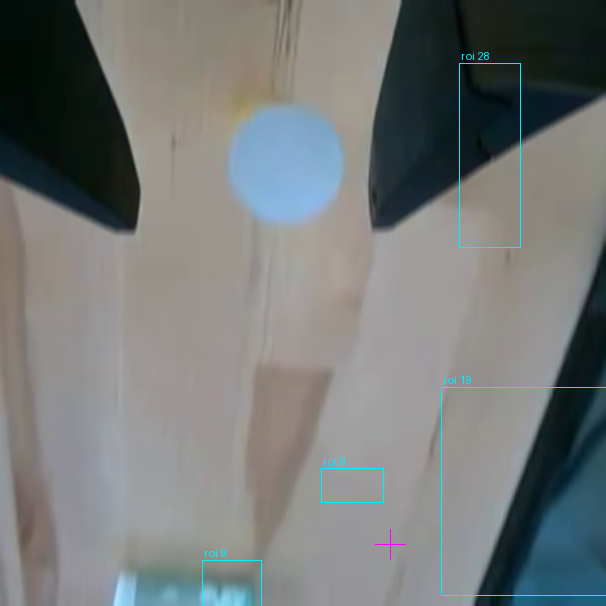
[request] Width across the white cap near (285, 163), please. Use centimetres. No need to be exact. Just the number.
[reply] 3
